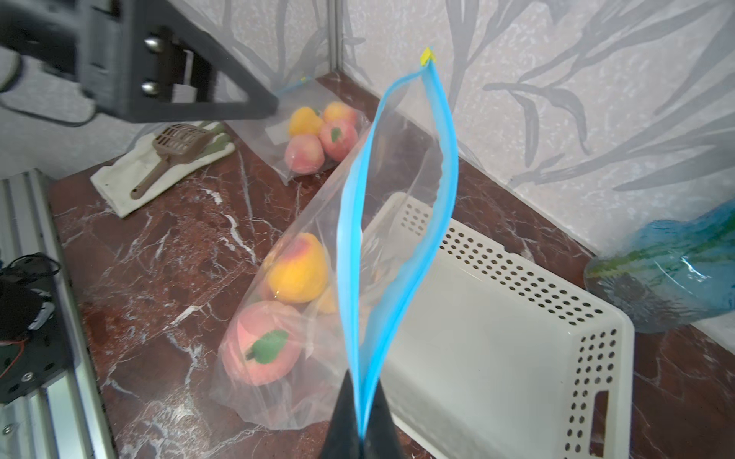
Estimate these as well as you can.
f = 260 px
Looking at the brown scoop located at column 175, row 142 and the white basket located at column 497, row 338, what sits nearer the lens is the white basket.
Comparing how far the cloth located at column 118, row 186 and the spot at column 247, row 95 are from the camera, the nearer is the spot at column 247, row 95.
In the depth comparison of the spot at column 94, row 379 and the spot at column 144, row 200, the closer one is the spot at column 94, row 379.
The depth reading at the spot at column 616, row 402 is 27.6 cm.
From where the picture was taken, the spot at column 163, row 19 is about 13.5 cm away.
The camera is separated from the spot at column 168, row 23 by 13.6 cm.
